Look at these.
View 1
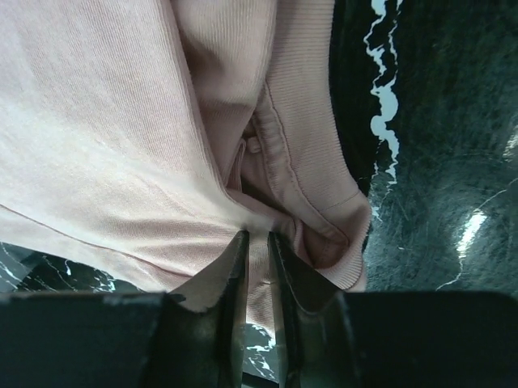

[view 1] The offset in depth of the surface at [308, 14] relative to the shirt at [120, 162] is -43 mm.
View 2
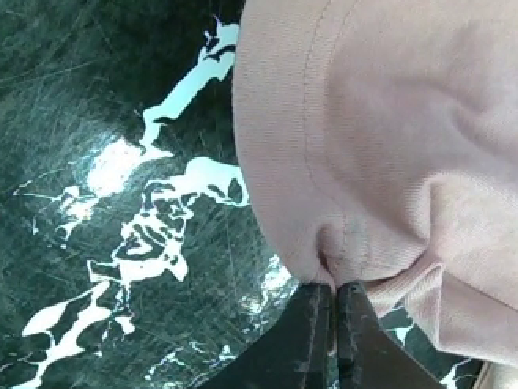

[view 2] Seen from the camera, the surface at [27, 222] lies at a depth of 173 mm.
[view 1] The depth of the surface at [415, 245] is 128 mm.
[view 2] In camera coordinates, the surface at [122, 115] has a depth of 162 mm.
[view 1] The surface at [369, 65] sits 87 mm from the camera.
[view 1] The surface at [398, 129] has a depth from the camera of 97 mm.
